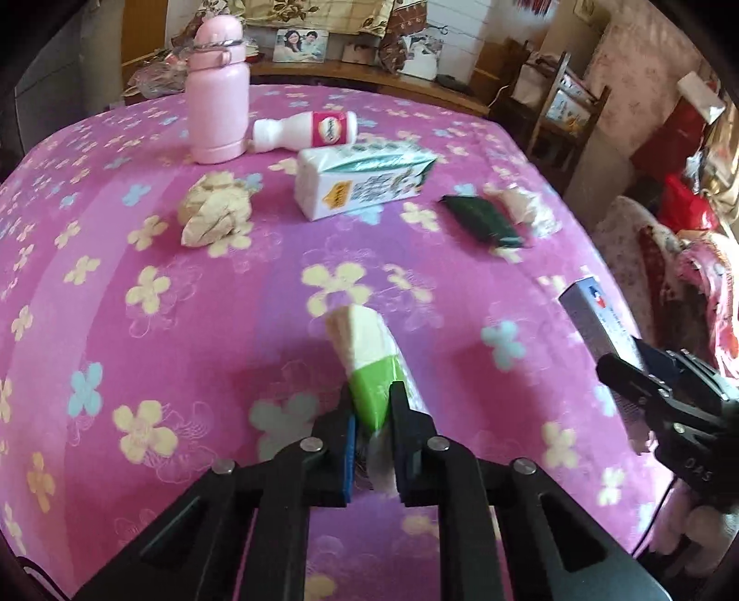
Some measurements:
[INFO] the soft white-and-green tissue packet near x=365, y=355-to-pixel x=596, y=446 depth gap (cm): 4.0
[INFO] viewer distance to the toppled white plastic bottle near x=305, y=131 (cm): 23.7
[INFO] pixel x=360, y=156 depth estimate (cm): 18.3
